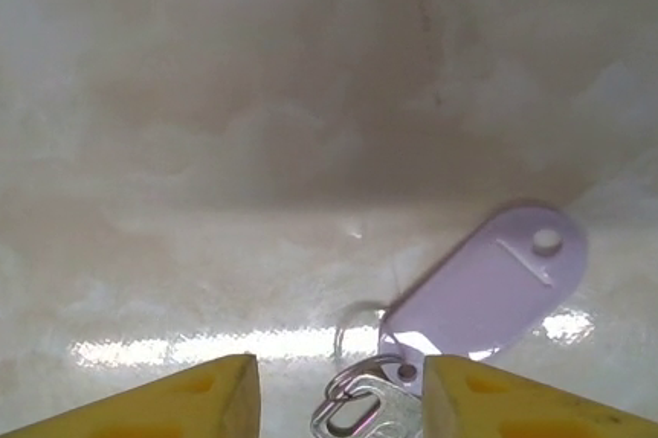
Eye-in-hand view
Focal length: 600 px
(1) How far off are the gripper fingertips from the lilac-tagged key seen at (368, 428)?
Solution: 4.7cm
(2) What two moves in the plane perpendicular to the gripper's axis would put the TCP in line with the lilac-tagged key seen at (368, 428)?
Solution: right 0.6cm, down 4.0cm
